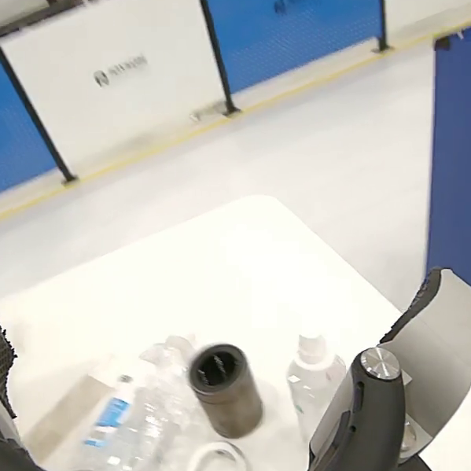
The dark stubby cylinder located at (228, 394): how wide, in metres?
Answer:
I'd say 0.045 metres.
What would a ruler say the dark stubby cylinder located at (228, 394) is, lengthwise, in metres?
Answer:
About 0.081 metres.
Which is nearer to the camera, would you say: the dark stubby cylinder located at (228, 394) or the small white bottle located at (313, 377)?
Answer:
It looks like the small white bottle is nearer.
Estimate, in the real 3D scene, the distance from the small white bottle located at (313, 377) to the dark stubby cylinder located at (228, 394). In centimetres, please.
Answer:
Just about 7.3 centimetres.
